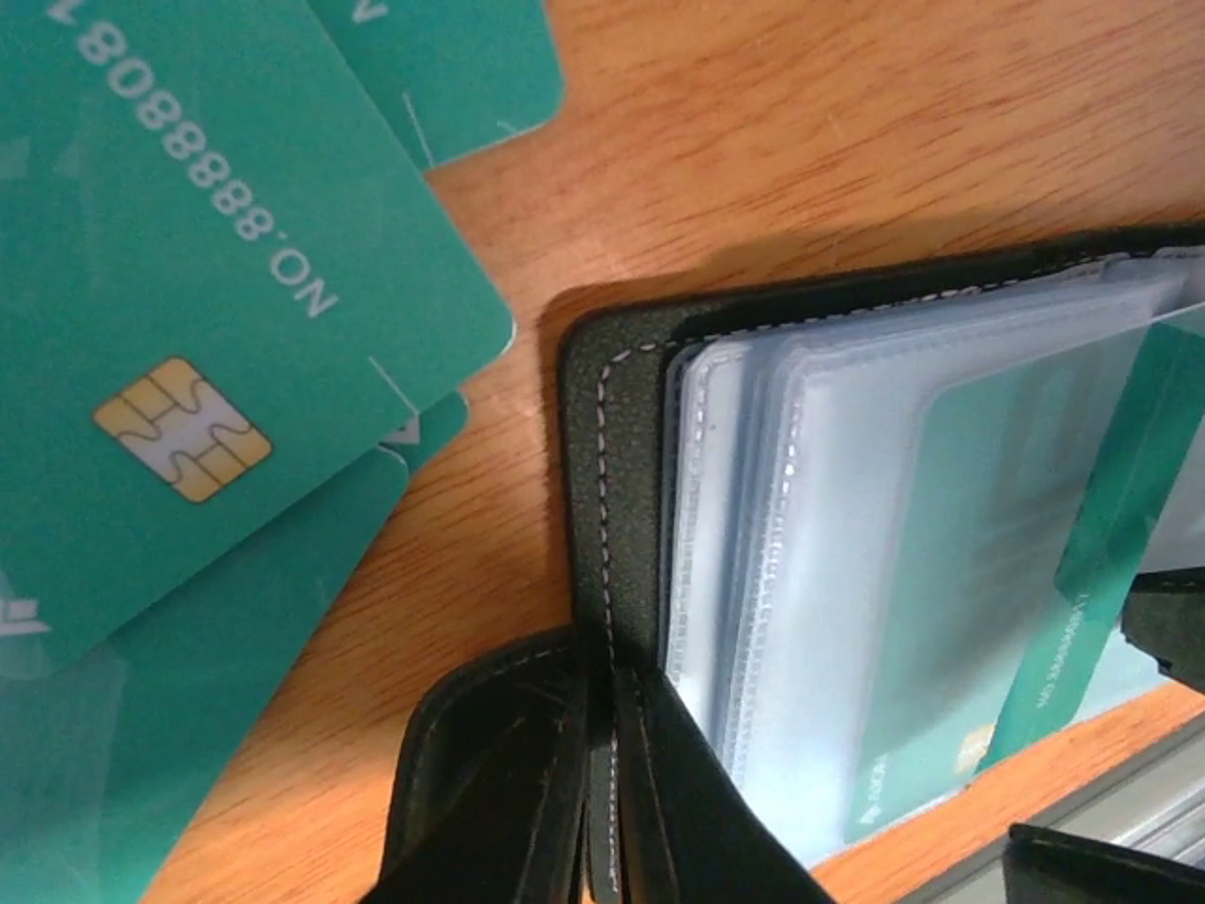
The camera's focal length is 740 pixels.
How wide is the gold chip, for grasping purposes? 11 mm
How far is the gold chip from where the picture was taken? 59 mm
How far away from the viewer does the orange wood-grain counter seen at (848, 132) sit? 74 mm
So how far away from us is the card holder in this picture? 74 mm
